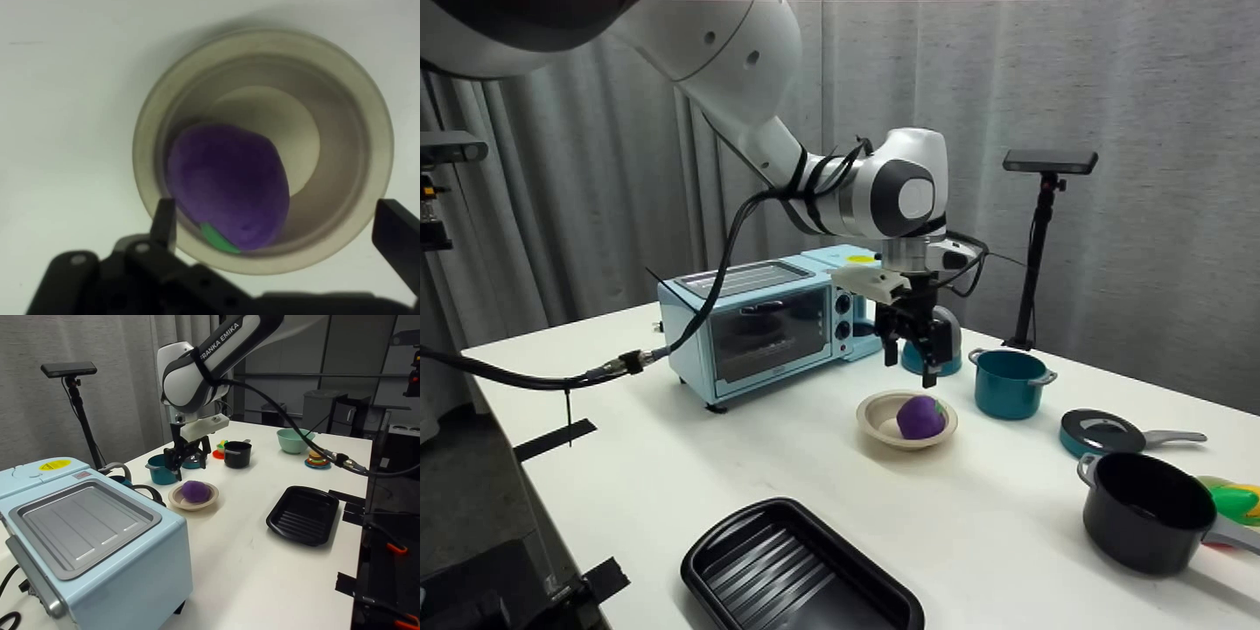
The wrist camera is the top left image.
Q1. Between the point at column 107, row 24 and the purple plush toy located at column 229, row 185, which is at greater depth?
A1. the point at column 107, row 24

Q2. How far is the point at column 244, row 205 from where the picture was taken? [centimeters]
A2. approximately 18.7 cm

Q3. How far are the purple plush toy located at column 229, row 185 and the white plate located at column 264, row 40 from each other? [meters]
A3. approximately 0.086 m

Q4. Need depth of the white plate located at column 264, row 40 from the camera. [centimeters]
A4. approximately 20.9 cm

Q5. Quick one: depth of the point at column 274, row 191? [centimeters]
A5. approximately 19.2 cm

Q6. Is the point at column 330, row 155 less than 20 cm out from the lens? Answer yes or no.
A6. no

